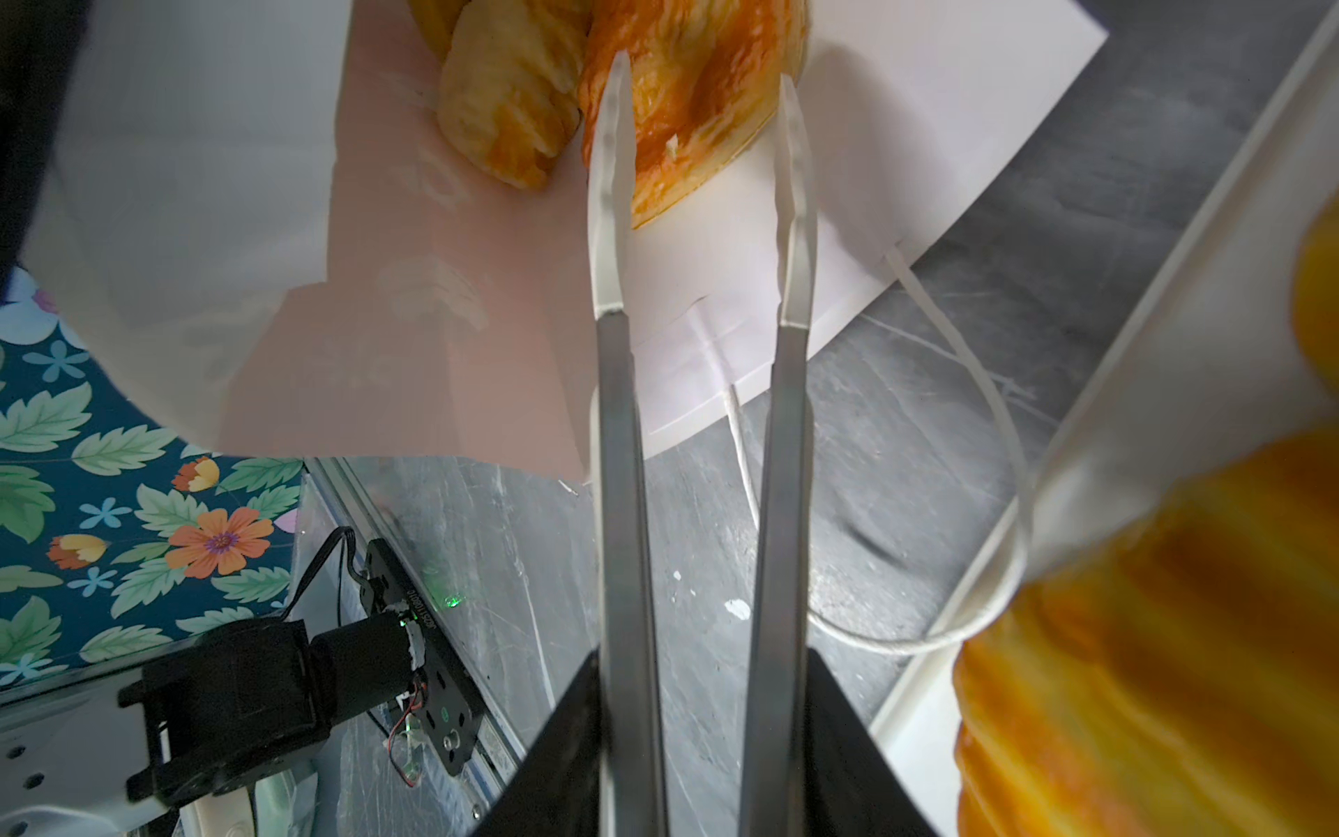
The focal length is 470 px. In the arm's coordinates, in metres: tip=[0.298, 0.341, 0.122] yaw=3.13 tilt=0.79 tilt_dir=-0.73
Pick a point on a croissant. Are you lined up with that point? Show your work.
Croissant: at (713, 54)
Going straight down, the gripper lands at: (865, 551)
Gap right in the image: about -0.034 m
Gap up in the image: about 0.167 m
Image right, in the arm's axes = (cos(yaw), sin(yaw)) = (cos(3.13), sin(3.13)) = (-1.000, 0.012)
Image up, in the arm's axes = (-sin(yaw), cos(yaw)) = (-0.012, -1.000)
Move = gap right * image right + gap up * image up = -0.034 * (-1.000, 0.012) + 0.167 * (-0.012, -1.000) = (0.032, -0.167) m
Goal = tip + move = (0.298, 0.341) + (0.032, -0.167) = (0.330, 0.174) m
Length of the move = sqrt(0.032^2 + (-0.167)^2) = 0.170 m
Lined up (within 0.02 m)? 0.170 >= 0.02, so no
